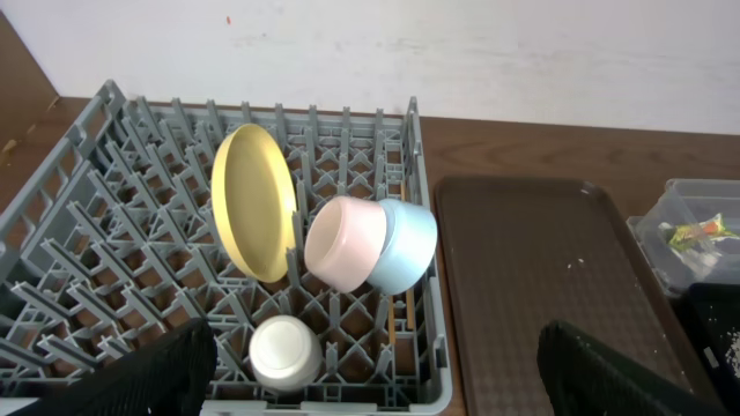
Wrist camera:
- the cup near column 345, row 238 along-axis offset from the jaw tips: 27.5 centimeters
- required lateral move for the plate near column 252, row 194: left
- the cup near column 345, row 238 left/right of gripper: left
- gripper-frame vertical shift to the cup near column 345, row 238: 13.4 centimeters down
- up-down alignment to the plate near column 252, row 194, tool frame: 11.0 centimeters down
